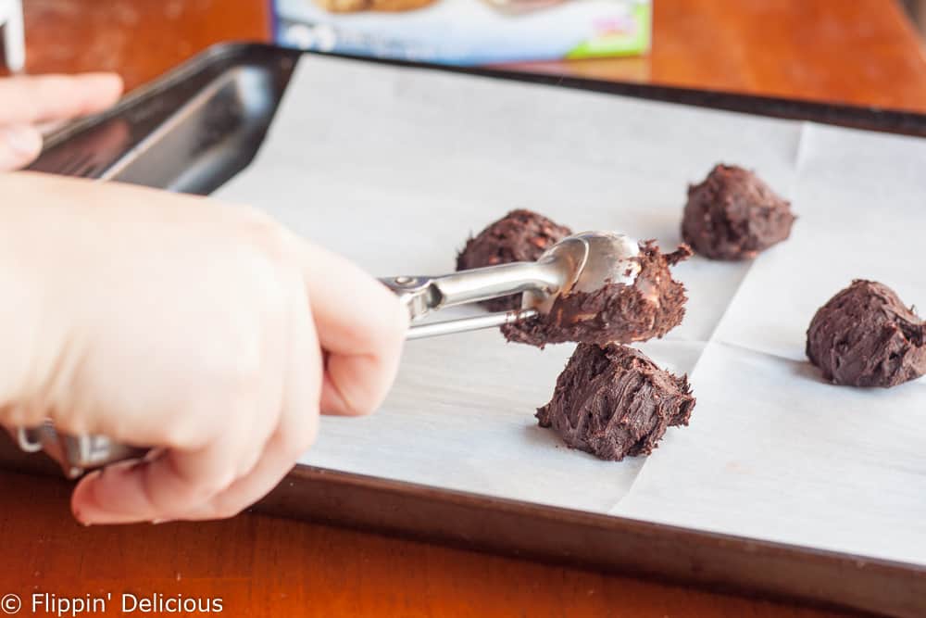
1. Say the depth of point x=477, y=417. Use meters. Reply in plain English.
Point x=477, y=417 appears at a camera distance of 0.550 m.
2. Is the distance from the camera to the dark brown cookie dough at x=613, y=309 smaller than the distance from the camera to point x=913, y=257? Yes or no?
yes
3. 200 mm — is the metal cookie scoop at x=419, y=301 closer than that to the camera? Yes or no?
no
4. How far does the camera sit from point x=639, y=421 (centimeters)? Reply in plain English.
The depth of point x=639, y=421 is 52.6 cm.
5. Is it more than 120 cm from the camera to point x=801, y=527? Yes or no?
no
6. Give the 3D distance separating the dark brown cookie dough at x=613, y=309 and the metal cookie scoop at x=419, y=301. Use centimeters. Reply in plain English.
A straight line from the dark brown cookie dough at x=613, y=309 to the metal cookie scoop at x=419, y=301 would be 7.6 cm long.
